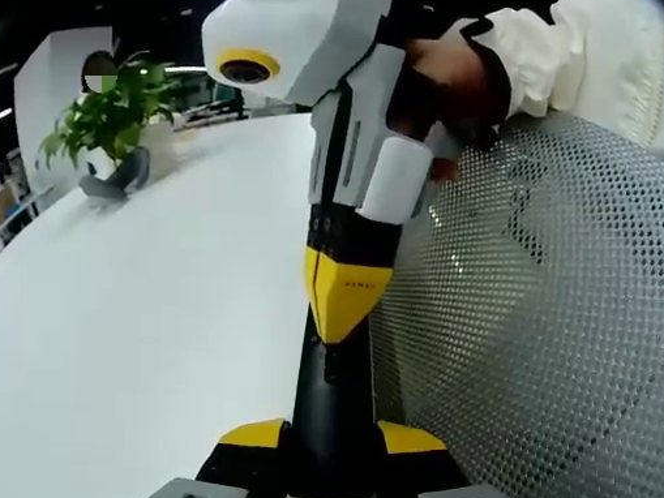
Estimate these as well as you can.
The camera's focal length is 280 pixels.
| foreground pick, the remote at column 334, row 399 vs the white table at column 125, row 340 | remote |
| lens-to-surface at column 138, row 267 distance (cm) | 23.3 |
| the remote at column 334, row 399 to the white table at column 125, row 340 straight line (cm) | 16.6 |
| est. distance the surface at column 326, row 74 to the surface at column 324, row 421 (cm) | 14.2 |
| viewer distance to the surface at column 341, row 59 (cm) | 8.7 |
